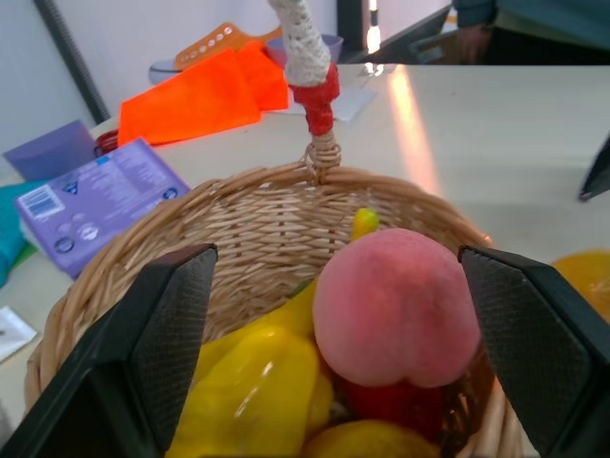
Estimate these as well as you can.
[request] Which is further into the scene, the peach seen at 396,308 or the tall arched handle seen at 308,57?
[reply] the tall arched handle
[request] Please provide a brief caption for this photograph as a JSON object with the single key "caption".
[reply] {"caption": "A gripper positioned above a wicker basket of fruit and vegetables on a table"}
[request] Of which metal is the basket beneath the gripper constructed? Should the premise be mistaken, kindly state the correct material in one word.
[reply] Wicker
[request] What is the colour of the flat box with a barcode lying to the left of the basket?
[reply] Purple
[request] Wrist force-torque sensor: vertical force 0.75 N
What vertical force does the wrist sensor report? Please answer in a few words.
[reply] 0.75 N
